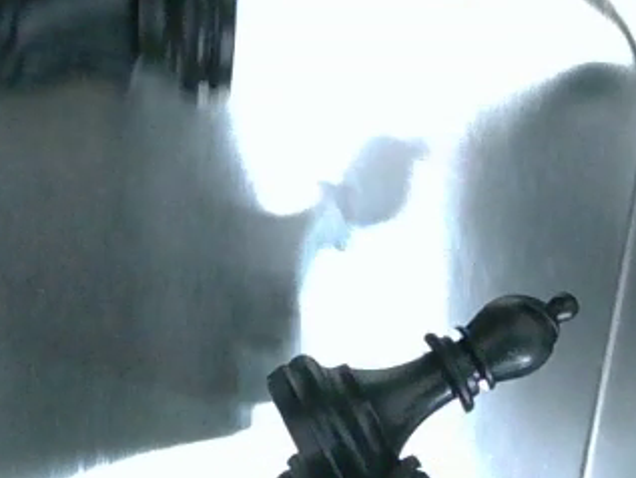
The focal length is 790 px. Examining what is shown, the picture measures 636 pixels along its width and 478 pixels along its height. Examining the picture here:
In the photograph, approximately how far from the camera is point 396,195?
107 mm

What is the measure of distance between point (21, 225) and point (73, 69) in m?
0.019

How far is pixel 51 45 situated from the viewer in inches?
3.19

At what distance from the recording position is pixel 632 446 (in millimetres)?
119

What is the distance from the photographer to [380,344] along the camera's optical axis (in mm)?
113

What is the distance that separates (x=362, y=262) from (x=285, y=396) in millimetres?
26

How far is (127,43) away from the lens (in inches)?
3.36

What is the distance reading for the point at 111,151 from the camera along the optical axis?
0.306ft

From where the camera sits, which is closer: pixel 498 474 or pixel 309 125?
pixel 309 125

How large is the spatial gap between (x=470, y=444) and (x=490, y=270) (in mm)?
28

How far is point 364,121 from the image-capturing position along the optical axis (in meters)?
0.103

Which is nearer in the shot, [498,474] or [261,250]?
[261,250]

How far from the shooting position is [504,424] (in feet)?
0.407

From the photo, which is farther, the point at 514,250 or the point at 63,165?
the point at 514,250

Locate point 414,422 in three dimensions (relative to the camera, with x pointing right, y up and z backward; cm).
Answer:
(1.1, -2.2, -9.2)

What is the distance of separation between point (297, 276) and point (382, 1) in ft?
0.122

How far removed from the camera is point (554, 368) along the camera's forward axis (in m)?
0.125

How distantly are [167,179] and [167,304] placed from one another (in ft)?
0.052

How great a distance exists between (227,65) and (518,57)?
1.71 inches

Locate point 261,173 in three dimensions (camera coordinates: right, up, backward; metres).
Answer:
(-0.007, 0.008, -0.100)

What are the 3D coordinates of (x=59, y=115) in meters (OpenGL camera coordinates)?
(-0.029, 0.014, -0.090)
